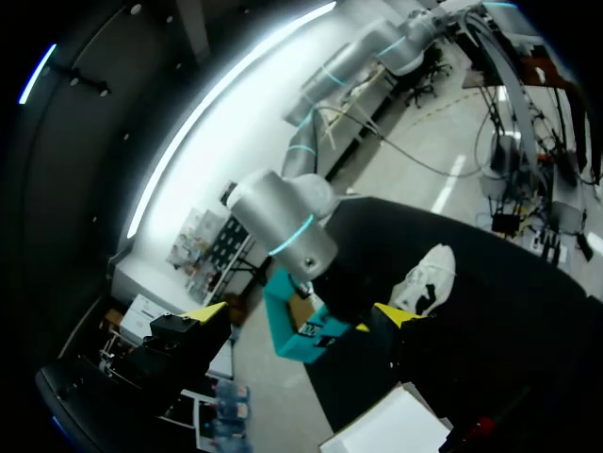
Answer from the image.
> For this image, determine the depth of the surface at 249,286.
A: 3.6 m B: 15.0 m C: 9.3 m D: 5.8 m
A
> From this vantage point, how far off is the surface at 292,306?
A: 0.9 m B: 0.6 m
A
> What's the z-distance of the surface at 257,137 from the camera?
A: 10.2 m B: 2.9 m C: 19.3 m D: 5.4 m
B
